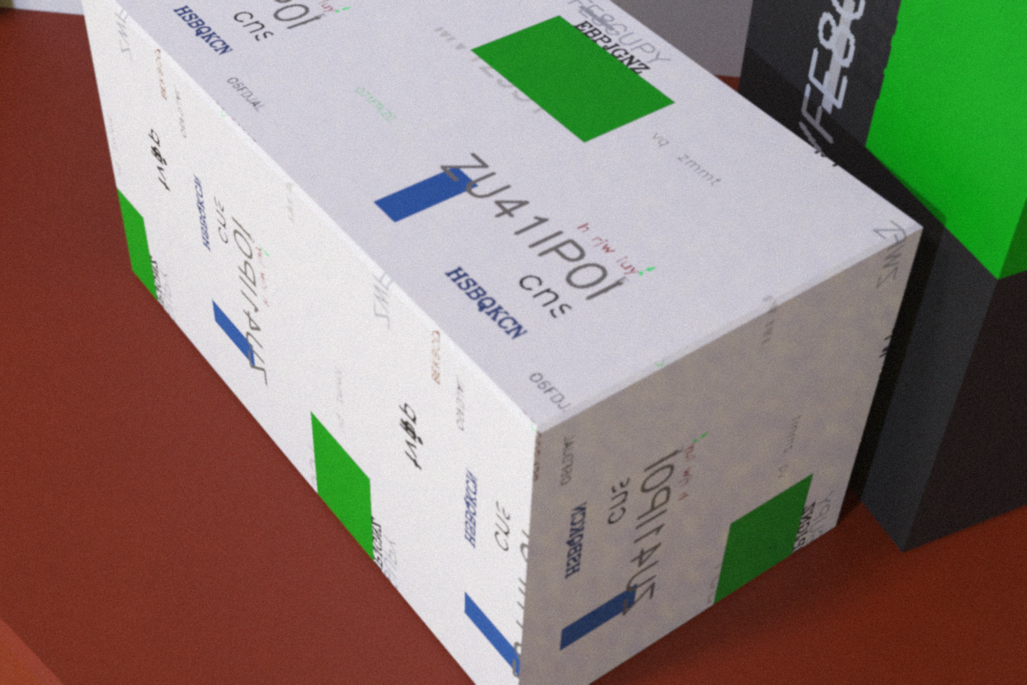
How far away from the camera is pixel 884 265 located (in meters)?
0.234

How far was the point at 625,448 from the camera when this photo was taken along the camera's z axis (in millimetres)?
219

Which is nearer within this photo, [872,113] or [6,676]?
[872,113]

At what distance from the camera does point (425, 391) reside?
225 mm

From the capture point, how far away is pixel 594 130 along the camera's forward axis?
248 mm

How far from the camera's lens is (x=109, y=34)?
0.277 metres

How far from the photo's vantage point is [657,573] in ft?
0.822

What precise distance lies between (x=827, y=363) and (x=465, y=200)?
63 millimetres

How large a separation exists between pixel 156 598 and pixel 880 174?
145 mm

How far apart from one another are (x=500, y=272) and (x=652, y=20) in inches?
6.95

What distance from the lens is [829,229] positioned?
0.762 feet

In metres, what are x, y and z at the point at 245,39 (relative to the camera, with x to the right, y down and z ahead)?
(-0.046, -0.052, 0.263)

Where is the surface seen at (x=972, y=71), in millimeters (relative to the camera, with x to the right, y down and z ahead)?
(68, -40, 226)

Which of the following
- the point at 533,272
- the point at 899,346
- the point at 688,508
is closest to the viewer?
the point at 533,272

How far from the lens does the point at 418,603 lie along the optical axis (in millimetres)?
266

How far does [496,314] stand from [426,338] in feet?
0.035

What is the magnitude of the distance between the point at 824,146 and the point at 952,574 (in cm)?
8.2

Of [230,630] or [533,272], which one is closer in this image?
[533,272]

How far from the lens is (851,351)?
246mm

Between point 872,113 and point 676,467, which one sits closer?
point 676,467

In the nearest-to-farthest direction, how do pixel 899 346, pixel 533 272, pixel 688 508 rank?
pixel 533 272 → pixel 688 508 → pixel 899 346

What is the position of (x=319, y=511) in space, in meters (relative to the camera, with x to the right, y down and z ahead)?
(-0.036, 0.031, 0.285)

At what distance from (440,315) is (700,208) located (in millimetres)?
46
